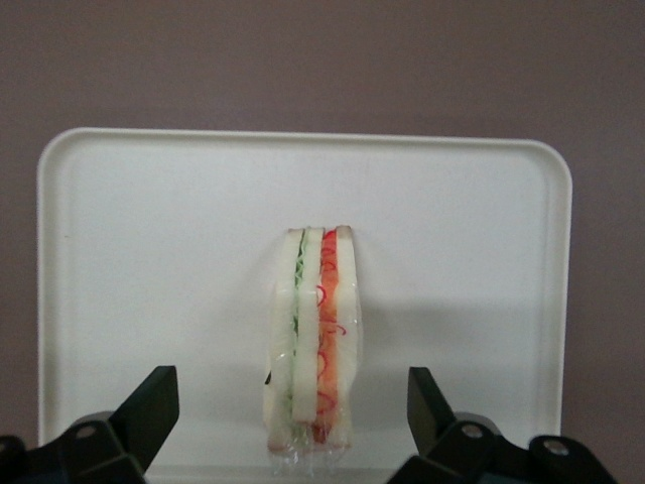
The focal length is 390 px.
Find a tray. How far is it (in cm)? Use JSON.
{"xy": [152, 262], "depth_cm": 28.2}
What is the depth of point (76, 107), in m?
0.278
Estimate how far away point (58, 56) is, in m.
0.277
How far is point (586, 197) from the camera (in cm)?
28.3
